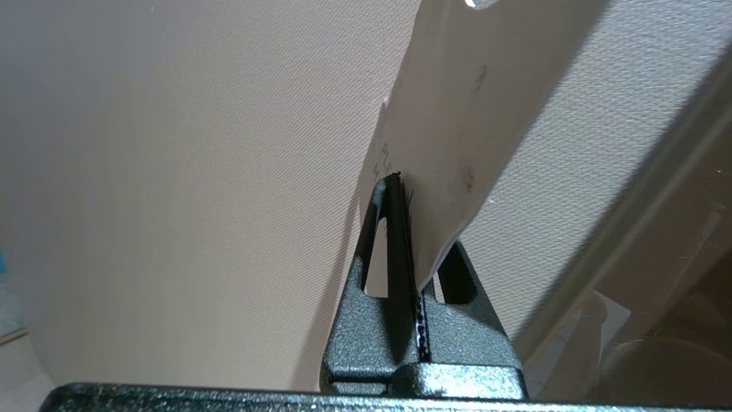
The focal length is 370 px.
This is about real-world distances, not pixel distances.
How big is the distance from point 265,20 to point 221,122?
0.228 feet

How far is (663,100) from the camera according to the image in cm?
9.8

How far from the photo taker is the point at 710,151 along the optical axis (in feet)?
0.292

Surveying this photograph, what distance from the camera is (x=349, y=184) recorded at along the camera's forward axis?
17.2 centimetres

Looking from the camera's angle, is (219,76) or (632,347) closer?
(632,347)

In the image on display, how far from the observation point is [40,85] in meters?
0.373

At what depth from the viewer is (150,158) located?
0.281 m

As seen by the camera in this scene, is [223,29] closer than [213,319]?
Yes

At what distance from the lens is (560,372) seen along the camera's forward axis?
0.127 metres

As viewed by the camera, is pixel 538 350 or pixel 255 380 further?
pixel 255 380

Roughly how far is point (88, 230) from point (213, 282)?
241 millimetres

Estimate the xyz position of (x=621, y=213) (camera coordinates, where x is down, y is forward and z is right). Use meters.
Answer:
(0.002, 0.109, 0.076)

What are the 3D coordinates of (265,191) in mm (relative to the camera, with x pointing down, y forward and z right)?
(-8, 211, -59)

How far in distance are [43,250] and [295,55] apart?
24.77 inches

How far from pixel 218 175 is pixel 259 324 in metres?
0.105

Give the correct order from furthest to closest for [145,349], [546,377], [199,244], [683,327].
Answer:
1. [145,349]
2. [199,244]
3. [546,377]
4. [683,327]

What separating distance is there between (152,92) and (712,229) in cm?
29.8

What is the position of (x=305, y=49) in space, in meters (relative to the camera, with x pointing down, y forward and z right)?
(-0.070, 0.165, -0.028)

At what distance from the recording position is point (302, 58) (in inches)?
6.59

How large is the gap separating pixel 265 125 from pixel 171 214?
144mm

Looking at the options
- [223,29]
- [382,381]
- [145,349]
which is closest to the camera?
[382,381]

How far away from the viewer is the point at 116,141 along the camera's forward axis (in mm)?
308

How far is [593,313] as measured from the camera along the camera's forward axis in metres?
0.115
